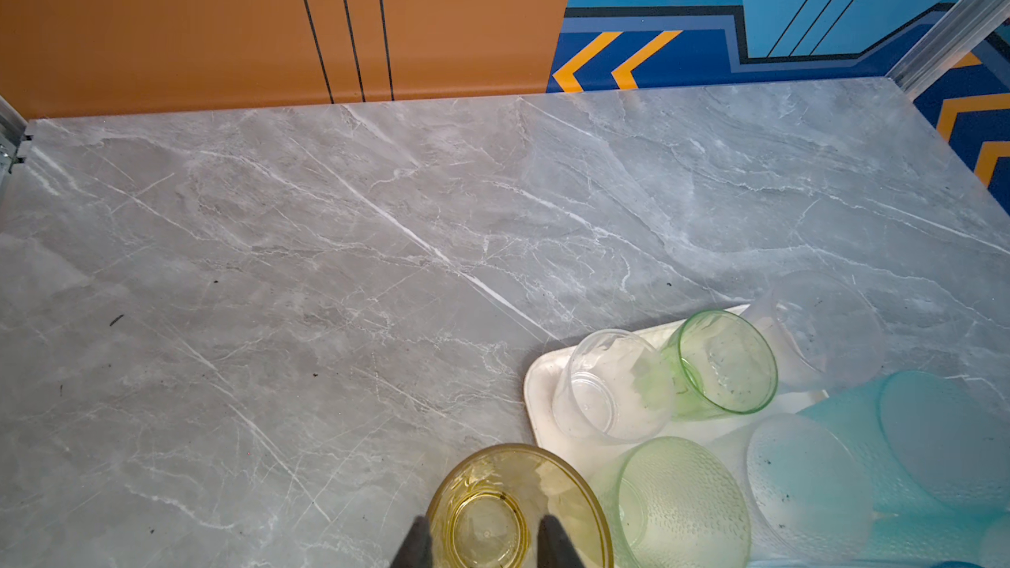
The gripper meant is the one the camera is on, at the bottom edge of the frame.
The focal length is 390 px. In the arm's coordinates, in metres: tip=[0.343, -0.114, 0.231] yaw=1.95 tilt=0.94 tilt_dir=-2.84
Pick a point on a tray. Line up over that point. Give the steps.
Tray: pixel (587, 455)
Spot straight below the gripper: (463, 536)
Error right in the picture ≈ 0.108 m
Error up in the picture ≈ 0.052 m
Picture right, in the arm's axes = (cos(yaw), sin(yaw)) = (cos(1.95), sin(1.95)) = (-0.370, 0.929)
Picture up, in the arm's axes = (-sin(yaw), cos(yaw)) = (-0.929, -0.370)
Move = error right · picture right + error up · picture up = 0.108 · (-0.370, 0.929) + 0.052 · (-0.929, -0.370) = (-0.088, 0.081) m
Goal = tip + move = (0.343, -0.114) + (-0.088, 0.081) = (0.255, -0.033) m
Length of the move = √((-0.088)² + 0.081²) = 0.120 m
Lined up already (within 0.02 m)? 0.120 ≥ 0.02, so no
